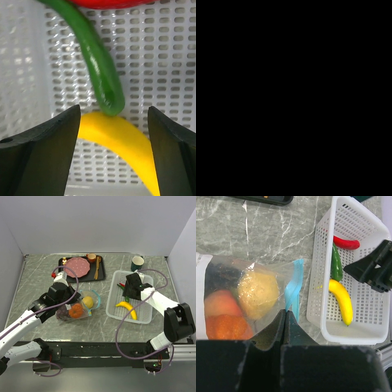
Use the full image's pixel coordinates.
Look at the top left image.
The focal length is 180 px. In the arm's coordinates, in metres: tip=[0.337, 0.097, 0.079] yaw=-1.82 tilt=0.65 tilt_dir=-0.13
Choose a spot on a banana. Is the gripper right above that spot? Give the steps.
Banana: pixel (122, 138)
Going straight down, the gripper lands at: (117, 98)
Offset right in the image ≈ 0.006 m
Offset up in the image ≈ -0.043 m
Image right, in the arm's axes = (cos(yaw), sin(yaw)) = (cos(-1.82), sin(-1.82)) = (-0.247, -0.969)
Image up, in the arm's axes = (-sin(yaw), cos(yaw)) = (0.969, -0.247)
Move = offset right × image right + offset up × image up = 0.006 × (-0.247, -0.969) + (-0.043) × (0.969, -0.247) = (-0.043, 0.005) m
New position = tip + move = (0.337, 0.097) + (-0.043, 0.005) = (0.294, 0.102) m
Distance to move = √((-0.043)² + 0.005²) = 0.043 m
Lined up (within 0.02 m)? 0.043 ≥ 0.02, so no
